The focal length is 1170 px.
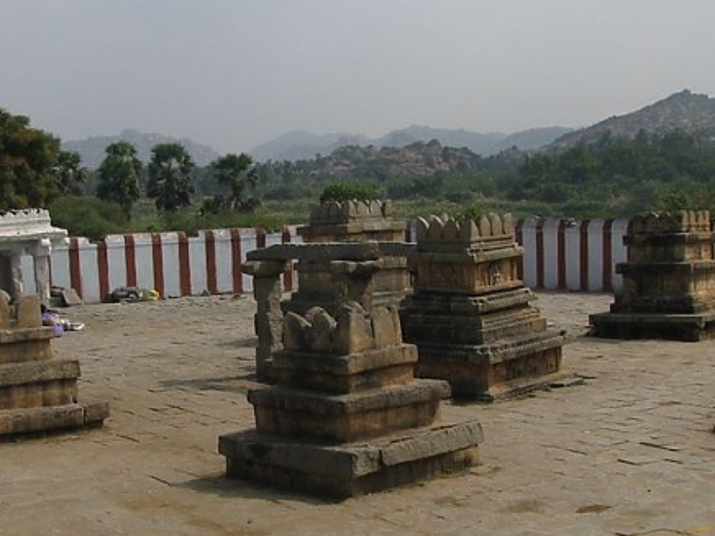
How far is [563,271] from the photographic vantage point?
26884 mm

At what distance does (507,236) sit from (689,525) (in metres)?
7.31

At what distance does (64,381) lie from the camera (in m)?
11.0

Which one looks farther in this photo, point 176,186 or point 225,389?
point 176,186

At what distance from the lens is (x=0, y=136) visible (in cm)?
3229

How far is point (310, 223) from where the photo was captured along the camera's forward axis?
16.4 m

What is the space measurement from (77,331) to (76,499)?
1274 centimetres

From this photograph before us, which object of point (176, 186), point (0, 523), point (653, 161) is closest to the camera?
point (0, 523)

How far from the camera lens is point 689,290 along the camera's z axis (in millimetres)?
17384

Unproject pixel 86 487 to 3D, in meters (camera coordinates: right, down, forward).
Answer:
(-2.02, 1.63, 8.51)

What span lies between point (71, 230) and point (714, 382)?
2815cm

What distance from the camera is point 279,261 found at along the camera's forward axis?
1356cm

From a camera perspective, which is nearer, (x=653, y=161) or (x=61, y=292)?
(x=61, y=292)

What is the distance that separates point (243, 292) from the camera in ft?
92.3

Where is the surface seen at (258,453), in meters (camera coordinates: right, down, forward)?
(-0.73, 1.37, 8.52)

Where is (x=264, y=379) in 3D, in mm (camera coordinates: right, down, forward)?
(-1114, 1342, 13940)

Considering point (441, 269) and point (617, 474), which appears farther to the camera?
point (441, 269)

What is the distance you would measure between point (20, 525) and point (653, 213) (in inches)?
509

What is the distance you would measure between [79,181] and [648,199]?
90.2 ft

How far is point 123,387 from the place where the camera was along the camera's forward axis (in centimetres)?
1383

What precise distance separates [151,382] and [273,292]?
1886 millimetres

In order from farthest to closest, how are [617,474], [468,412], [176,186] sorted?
[176,186] > [468,412] > [617,474]

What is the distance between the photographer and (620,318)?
17.7 meters
